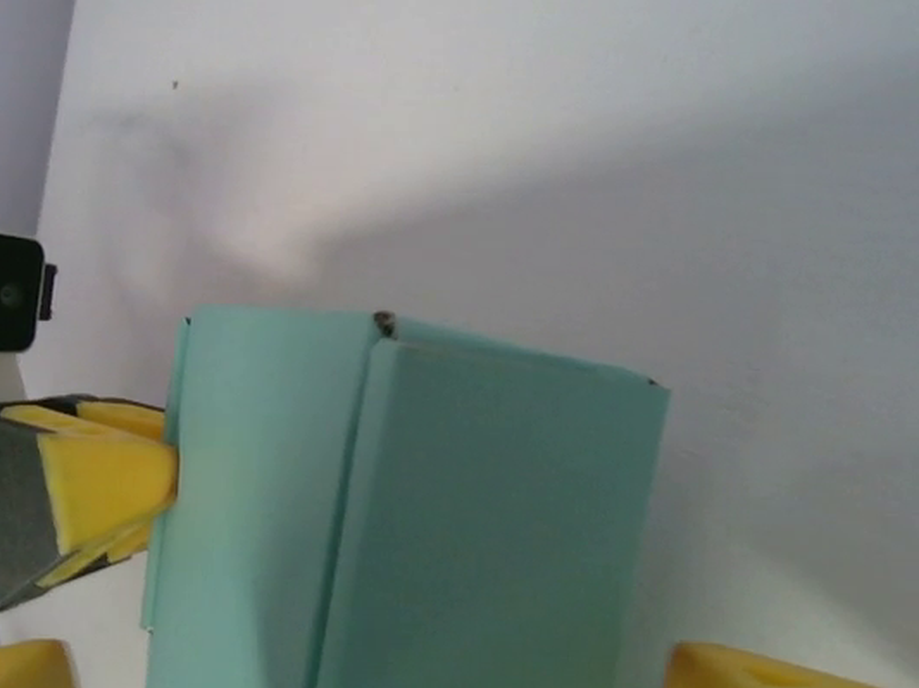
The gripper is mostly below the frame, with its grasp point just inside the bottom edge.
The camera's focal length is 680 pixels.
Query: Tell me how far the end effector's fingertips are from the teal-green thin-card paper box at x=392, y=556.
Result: 0.9 inches from the fingertips.
